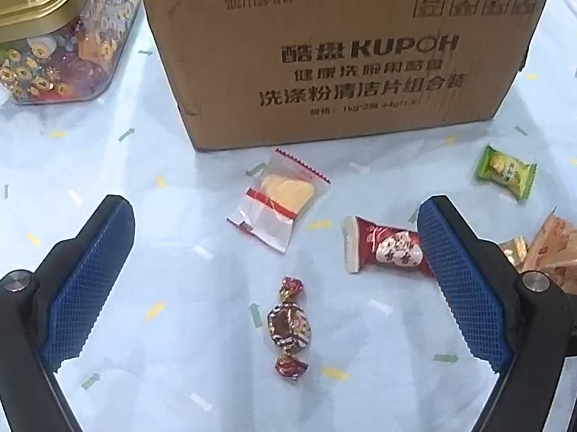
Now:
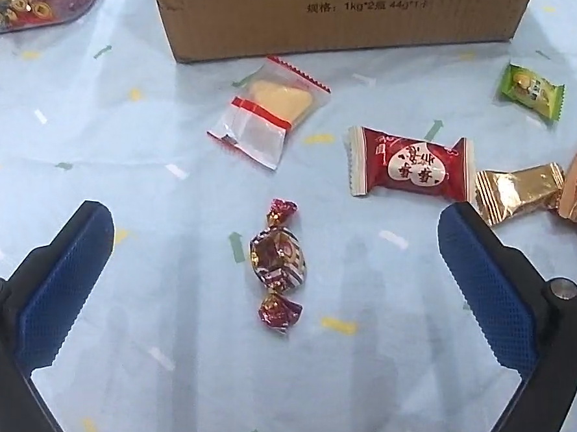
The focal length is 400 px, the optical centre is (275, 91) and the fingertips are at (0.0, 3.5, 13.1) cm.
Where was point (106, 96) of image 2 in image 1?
[134, 182]
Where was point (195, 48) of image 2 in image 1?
[212, 142]
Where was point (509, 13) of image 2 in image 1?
[491, 100]
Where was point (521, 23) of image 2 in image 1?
[503, 102]
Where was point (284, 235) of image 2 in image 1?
[294, 311]
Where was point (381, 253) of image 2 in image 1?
[370, 318]
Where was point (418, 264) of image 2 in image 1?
[400, 326]
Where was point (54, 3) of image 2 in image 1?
[74, 83]
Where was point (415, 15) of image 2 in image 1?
[405, 110]
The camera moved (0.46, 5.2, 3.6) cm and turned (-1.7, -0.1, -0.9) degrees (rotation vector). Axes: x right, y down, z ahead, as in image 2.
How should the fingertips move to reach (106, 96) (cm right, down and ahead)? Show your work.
Match in image 1: (134, 182)
Lens distortion: too large to triangulate
Depth by eye ~ 23.5 cm
Right of the camera ~ -10.6 cm
Down from the camera ~ 0.3 cm
Offset = (right, down, depth) - fingertips = (-10.6, 0.3, 23.5) - (0.0, 3.5, 13.1) = (-10.6, -3.2, 10.4) cm
If I closed now, would that point be between the fingertips? no
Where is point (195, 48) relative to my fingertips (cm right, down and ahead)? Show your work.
Match in image 1: (212, 142)
Lens distortion: small
Without the rotation = (212, 142) rotated by (1.7, 0.1, 0.9) degrees = (212, 129)
Disparity in y = 129 - 48 = 81 px
Pixels from centre = 129 - 91 = 38 px
Depth = (focal length * move down - pixels from centre * move ahead) / disparity = (400 * 5.2 - 38 * 3.6) / 81 = (2080 - 136.8) / 81 = 1943.2 / 81 = 24.0 cm
Right of the camera = (x - centre x) * depth / focal length = (195 - 275) * 24.0 / 400 = -4.8 cm
Down from the camera = (y - centre y) * depth / focal length = (48 - 91) * 24.0 / 400 = -2.6 cm
Offset = (right, down, depth) - fingertips = (-4.8, -2.6, 24.0) - (0.0, 3.5, 13.1) = (-4.8, -6.1, 10.9) cm
If I closed now, would that point be between the fingertips? no
